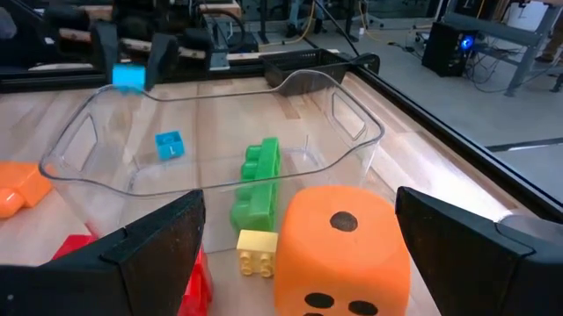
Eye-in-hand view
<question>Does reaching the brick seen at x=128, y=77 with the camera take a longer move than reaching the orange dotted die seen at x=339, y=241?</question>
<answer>yes</answer>
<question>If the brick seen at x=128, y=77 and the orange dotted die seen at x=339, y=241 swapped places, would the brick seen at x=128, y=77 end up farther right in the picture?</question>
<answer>yes</answer>
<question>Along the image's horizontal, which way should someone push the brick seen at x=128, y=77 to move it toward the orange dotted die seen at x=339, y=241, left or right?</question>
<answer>right</answer>
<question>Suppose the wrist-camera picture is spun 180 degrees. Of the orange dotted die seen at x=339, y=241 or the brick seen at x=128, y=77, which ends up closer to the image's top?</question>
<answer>the orange dotted die</answer>
